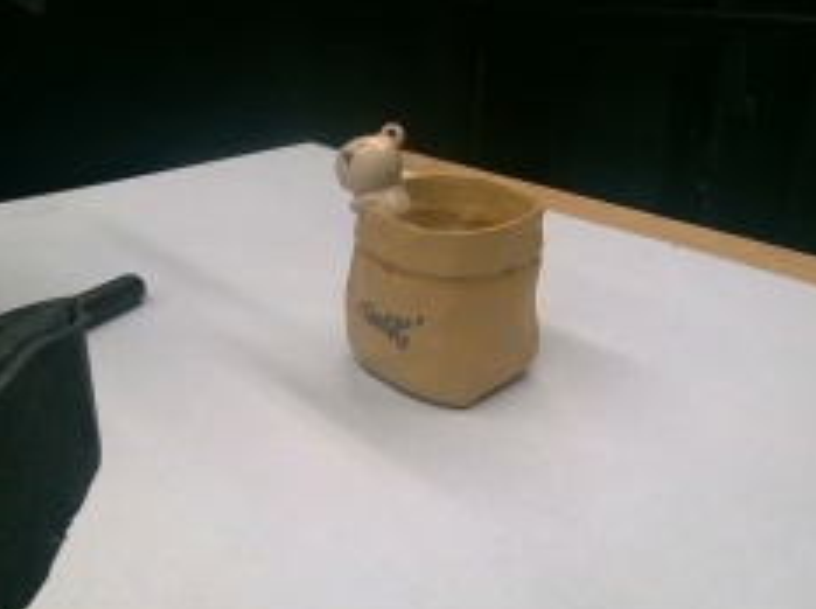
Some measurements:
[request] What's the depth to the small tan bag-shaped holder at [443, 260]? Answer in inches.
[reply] Roughly 11.2 inches.
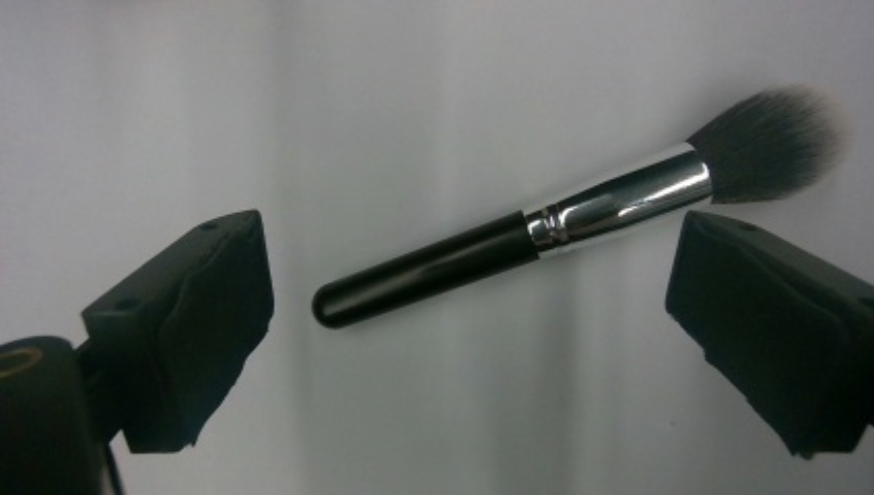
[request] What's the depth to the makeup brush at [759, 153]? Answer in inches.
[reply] Roughly 4.7 inches.
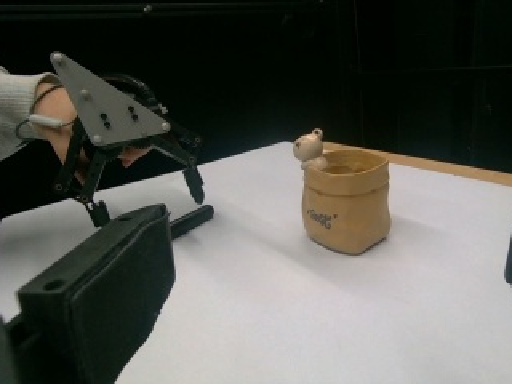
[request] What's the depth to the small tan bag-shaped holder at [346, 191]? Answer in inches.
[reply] Roughly 11.3 inches.
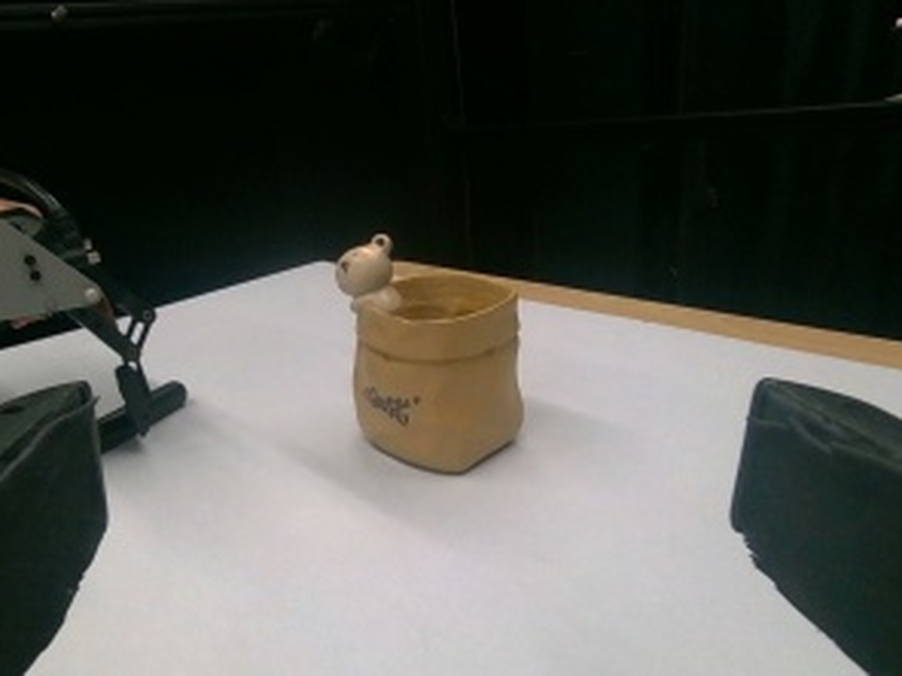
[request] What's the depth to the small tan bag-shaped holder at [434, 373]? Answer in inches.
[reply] Roughly 11.5 inches.
